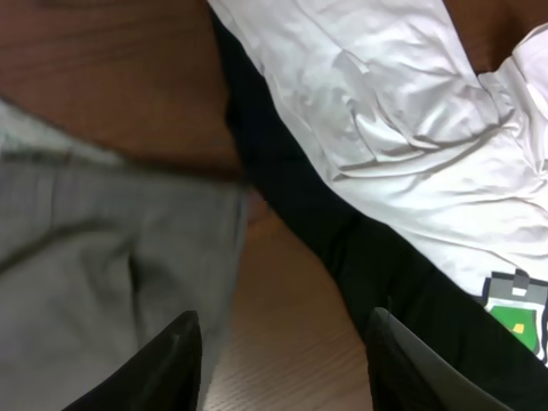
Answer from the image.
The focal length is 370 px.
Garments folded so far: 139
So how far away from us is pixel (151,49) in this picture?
around 12.9 inches

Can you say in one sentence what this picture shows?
A gripper's two dark fingers are above a brown wooden surface with white, black and grey cloth spread on it.

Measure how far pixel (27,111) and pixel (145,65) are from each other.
around 4.0 inches

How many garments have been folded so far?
So far, 139 garments have been folded.

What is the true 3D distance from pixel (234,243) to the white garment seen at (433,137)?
around 8.1 inches

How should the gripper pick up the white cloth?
Pinch a raised fold and lift gently.

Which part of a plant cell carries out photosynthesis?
The chloroplast.

